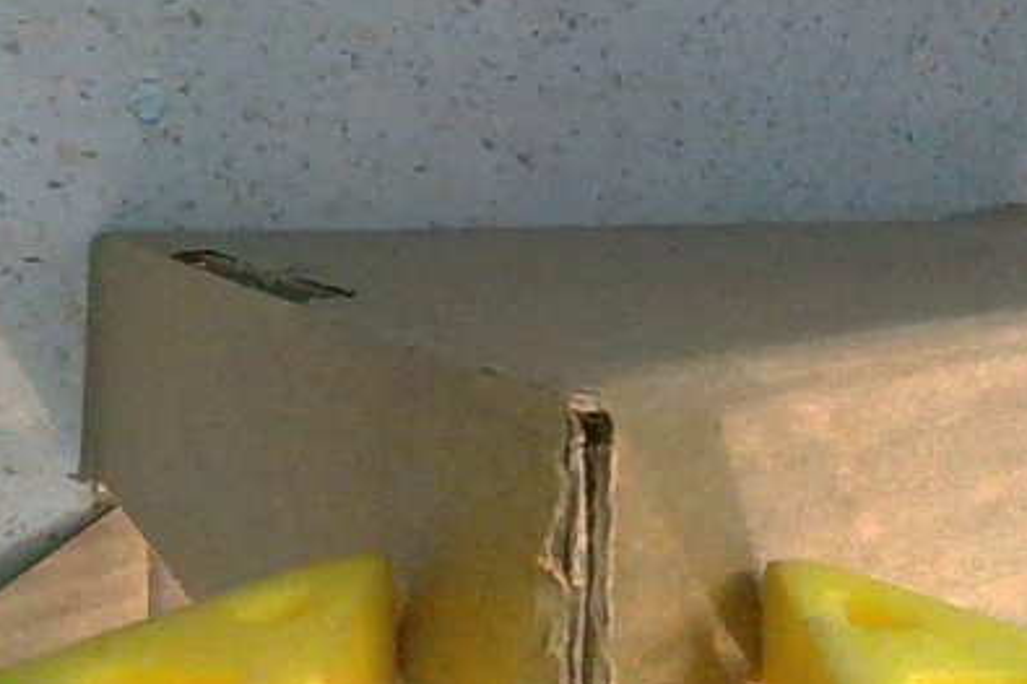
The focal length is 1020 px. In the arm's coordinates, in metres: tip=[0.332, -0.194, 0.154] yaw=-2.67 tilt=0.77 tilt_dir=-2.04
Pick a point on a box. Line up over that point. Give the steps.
Box: at (843, 375)
Spot straight below the gripper: (572, 612)
Gap right in the picture ≈ 0.025 m
Gap up in the picture ≈ 0.021 m
Picture right, in the arm's axes = (cos(yaw), sin(yaw)) = (cos(-2.67), sin(-2.67)) = (-0.891, -0.454)
Picture up, in the arm's axes = (-sin(yaw), cos(yaw)) = (0.454, -0.891)
Move = gap right × picture right + gap up × picture up = 0.025 × (-0.891, -0.454) + 0.021 × (0.454, -0.891) = (-0.013, -0.030) m
Target = tip + move = (0.332, -0.194) + (-0.013, -0.030) = (0.319, -0.224) m
Length of the move = √((-0.013)² + (-0.030)²) = 0.033 m
Lined up before the move (within 0.02 m)? 0.033 ≥ 0.02, so no
